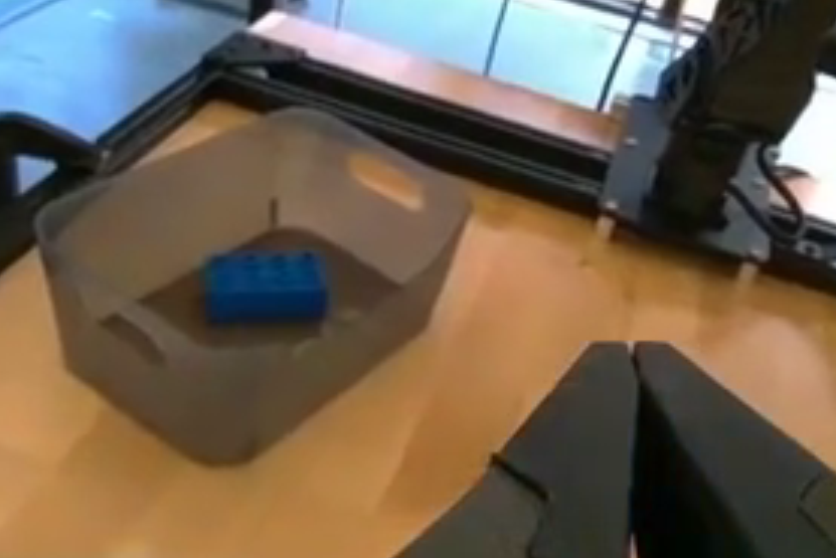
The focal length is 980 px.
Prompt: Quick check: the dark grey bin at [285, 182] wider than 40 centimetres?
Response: no

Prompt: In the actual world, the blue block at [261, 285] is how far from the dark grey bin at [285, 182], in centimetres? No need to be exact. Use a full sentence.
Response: The segment joining the blue block at [261, 285] and the dark grey bin at [285, 182] has a length of 10 centimetres.

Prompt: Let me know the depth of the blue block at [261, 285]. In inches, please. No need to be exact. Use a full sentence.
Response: The blue block at [261, 285] is at a depth of 22 inches.

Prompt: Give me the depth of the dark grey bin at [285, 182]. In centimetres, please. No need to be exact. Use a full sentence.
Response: Measured from the camera, the dark grey bin at [285, 182] is 63 centimetres away.

